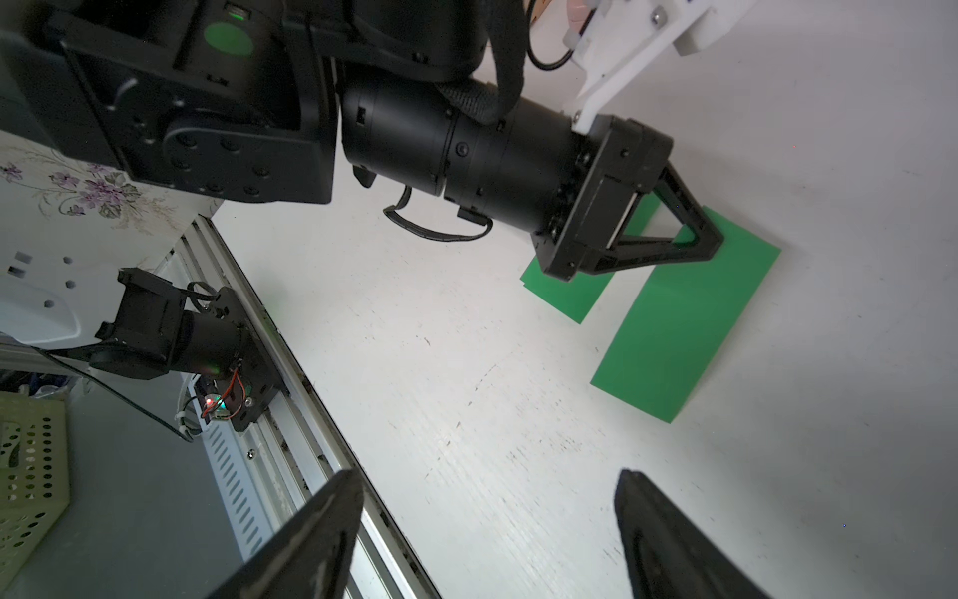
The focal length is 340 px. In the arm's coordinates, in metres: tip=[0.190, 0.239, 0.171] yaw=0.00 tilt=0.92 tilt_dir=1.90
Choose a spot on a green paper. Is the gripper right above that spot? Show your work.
Green paper: pixel (685, 321)
Where the gripper would land: (576, 463)
Error right in the picture ≈ 0.079 m
Error up in the picture ≈ 0.079 m
Picture right, in the arm's axes = (cos(yaw), sin(yaw)) = (cos(0.00), sin(0.00)) = (1.000, 0.000)
Picture up, in the arm's axes = (-sin(yaw), cos(yaw)) = (0.000, 1.000)
Move = error right * picture right + error up * picture up = 0.079 * (1.000, 0.000) + 0.079 * (0.000, 1.000) = (0.079, 0.079) m
Target = tip + move = (0.190, 0.239) + (0.079, 0.079) = (0.269, 0.318) m
Length of the move = sqrt(0.079^2 + 0.079^2) = 0.112 m
Lined up (within 0.02 m)? 0.112 >= 0.02, so no
